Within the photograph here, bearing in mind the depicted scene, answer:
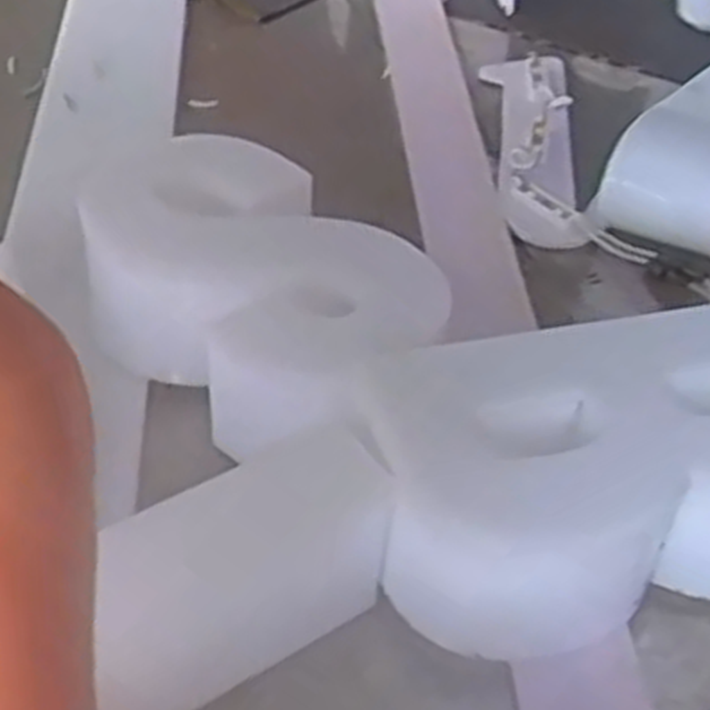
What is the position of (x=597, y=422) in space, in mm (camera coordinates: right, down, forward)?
(54, 15, 262)

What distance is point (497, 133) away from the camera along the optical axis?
0.428 meters

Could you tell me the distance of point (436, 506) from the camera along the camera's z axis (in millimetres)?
242

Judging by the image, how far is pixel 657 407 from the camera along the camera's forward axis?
266 mm

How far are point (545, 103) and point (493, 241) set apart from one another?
0.260ft

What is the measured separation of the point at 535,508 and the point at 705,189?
6.25 inches

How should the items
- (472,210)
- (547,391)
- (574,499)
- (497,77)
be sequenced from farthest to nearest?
(497,77)
(472,210)
(547,391)
(574,499)

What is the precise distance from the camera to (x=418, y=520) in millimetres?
244

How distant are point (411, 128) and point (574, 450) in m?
0.205

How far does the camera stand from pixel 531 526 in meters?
0.236

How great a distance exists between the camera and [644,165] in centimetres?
36.4

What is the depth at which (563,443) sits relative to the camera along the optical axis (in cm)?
25.7

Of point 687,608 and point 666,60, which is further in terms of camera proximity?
point 666,60

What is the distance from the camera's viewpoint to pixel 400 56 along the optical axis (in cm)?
47.7

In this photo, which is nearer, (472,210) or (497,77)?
(472,210)

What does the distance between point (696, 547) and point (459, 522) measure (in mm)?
59

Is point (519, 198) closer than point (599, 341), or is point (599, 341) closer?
point (599, 341)

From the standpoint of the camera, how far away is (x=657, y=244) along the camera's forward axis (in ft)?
1.219

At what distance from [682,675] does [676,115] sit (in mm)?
200

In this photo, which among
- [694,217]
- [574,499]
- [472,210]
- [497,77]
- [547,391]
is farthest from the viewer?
[497,77]

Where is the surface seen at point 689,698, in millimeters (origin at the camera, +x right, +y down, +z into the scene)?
(73, 75, 259)

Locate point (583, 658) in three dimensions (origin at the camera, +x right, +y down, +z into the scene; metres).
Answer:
(0.049, 0.066, 0.256)

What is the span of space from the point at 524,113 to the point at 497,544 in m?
0.239
